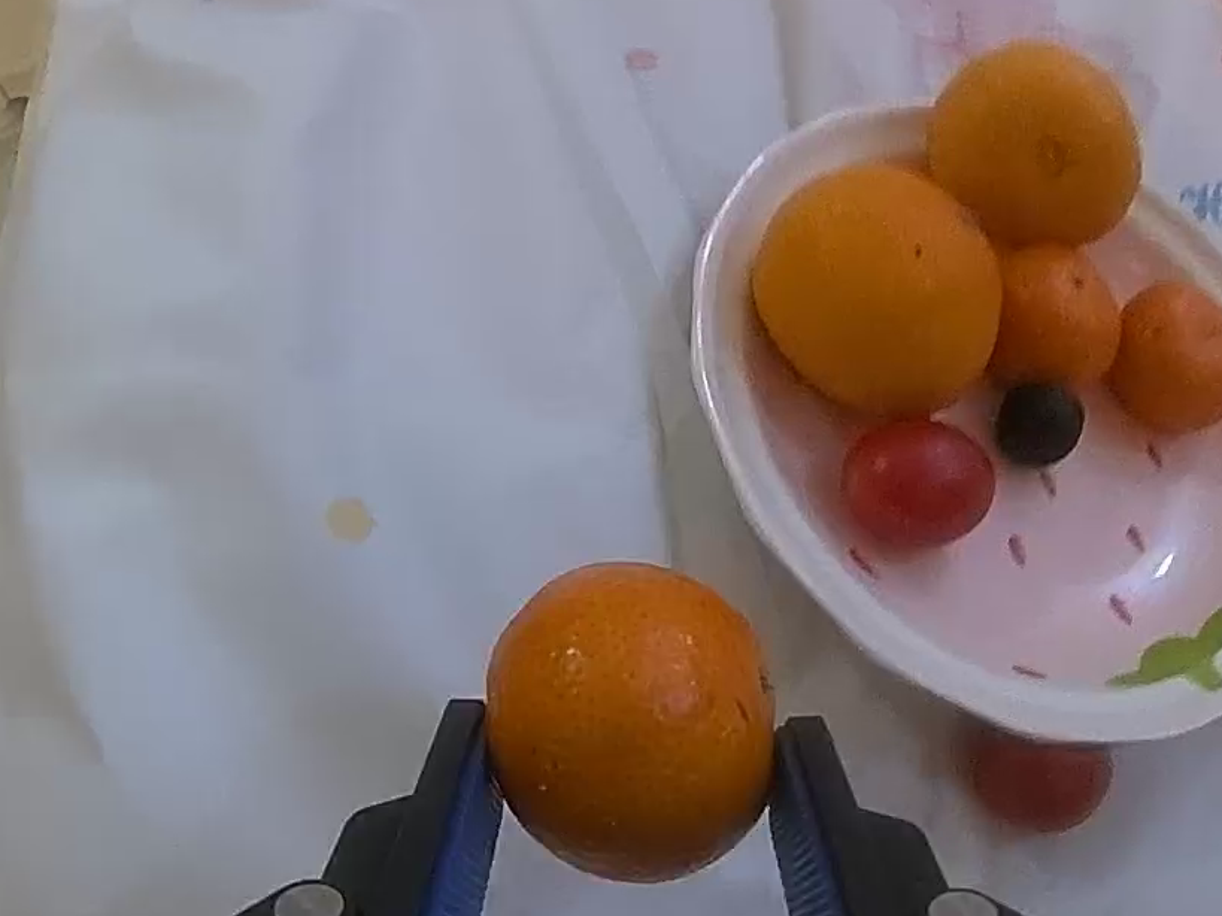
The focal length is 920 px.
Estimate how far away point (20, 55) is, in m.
0.677
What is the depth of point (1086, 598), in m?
0.224
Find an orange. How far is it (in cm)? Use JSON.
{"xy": [630, 703], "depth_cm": 10.5}
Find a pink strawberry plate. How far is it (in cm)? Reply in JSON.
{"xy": [1136, 588], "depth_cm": 22.6}
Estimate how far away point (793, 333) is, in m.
0.212
